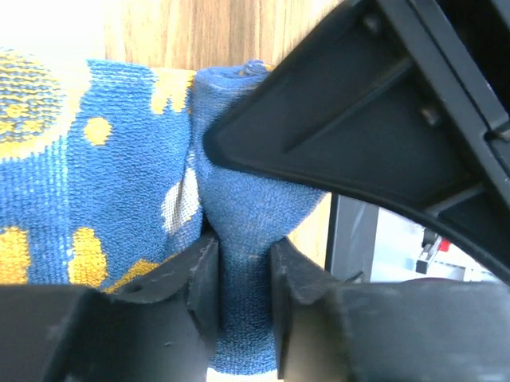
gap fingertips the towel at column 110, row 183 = 6.7 cm.
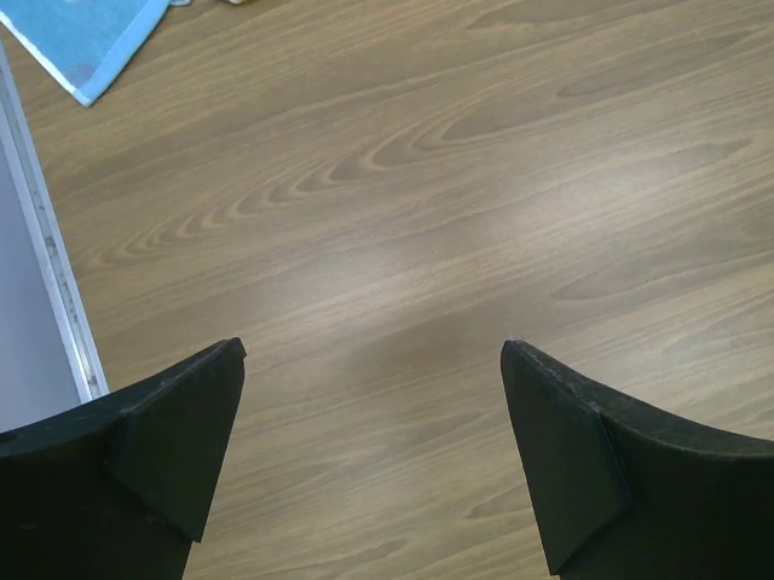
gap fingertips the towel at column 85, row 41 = 39.4 cm.
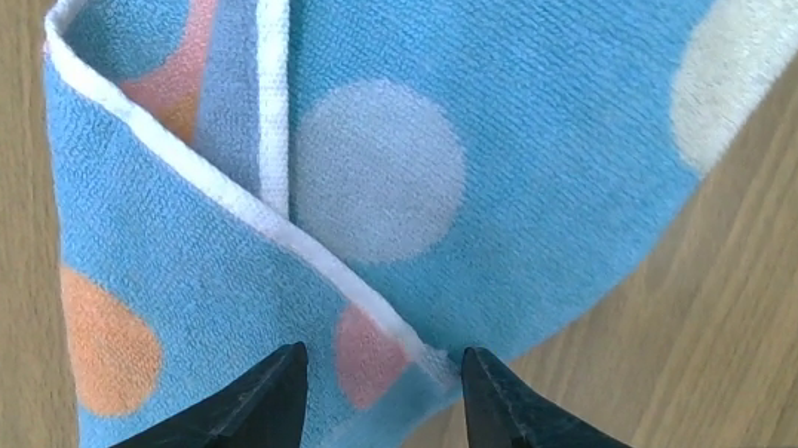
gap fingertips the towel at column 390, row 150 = 5.2 cm.
